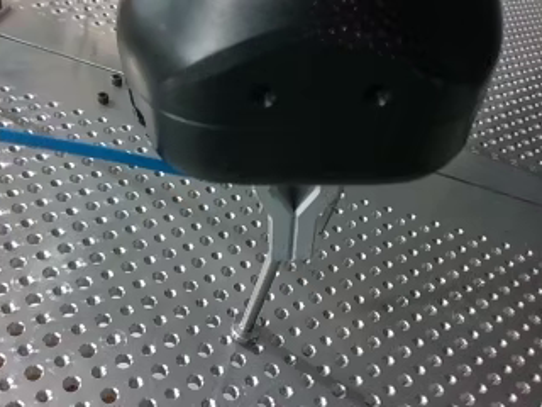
<question>what is distance of the thin post at (256, 297) to the camera
[m]</question>
<answer>Estimated at 0.28m.</answer>
<question>whether the spot at pixel (447, 370) is farther from the viewer than the spot at pixel (2, 324)</question>
<answer>yes</answer>
<question>At what distance from the camera does the spot at pixel (60, 272) appear (m)?</question>
<answer>Approximately 0.30m.</answer>
